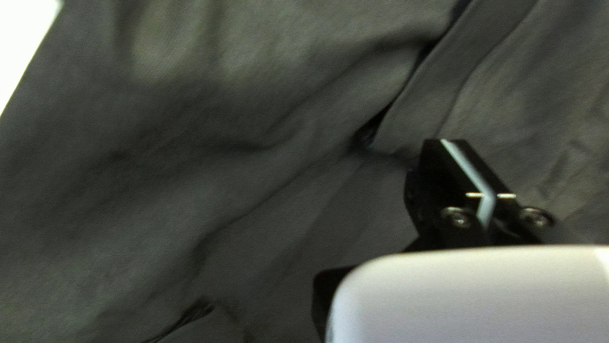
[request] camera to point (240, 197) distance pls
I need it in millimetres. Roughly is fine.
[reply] 147
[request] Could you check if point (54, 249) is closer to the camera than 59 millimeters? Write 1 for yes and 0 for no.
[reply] 0
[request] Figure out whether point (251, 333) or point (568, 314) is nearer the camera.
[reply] point (568, 314)
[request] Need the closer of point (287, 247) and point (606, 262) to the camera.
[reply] point (606, 262)
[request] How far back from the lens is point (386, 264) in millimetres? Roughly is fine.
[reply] 80
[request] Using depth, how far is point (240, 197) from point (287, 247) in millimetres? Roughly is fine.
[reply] 48
